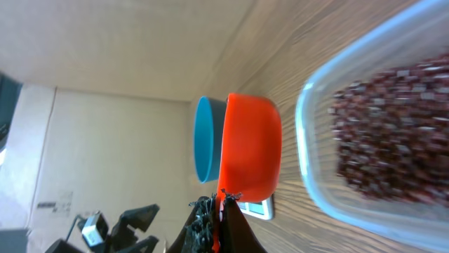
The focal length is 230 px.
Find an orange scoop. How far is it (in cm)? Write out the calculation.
Pixel: (251, 143)
Edge pixels: (246, 201), (256, 97)
Span in pixels = √((256 - 246)² + (201 - 97)²) = 104 px
True span ≈ 5.6 cm
Distance = focal length × true span / span in pixels = 230 × 5.6 / 104 = 12.4 cm
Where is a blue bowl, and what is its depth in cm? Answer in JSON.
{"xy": [211, 107], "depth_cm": 38.1}
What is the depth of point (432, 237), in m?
0.107
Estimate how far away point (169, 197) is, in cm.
116.4
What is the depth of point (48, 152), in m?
1.051
